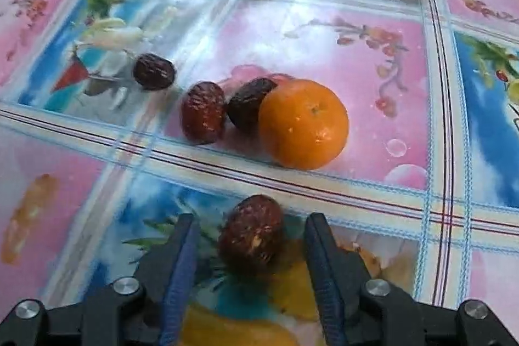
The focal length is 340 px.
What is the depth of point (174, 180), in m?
0.148
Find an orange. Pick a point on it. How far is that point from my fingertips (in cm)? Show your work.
Where the fingertips would meet: at (252, 233), depth: about 12.9 cm
Orange: at (303, 118), depth: about 12.2 cm
Ahead = object depth - fingertip depth = 12.2 - 12.9 = -0.7 cm
Right of the fingertips: about 1.9 cm
Down from the fingertips: about -4.4 cm
Distance = sqrt(ahead^2 + right^2 + down^2) = sqrt((-0.7)^2 + 1.9^2 + (-4.4)^2) = 4.8 cm
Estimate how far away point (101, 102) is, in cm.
18.4
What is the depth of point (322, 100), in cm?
12.6
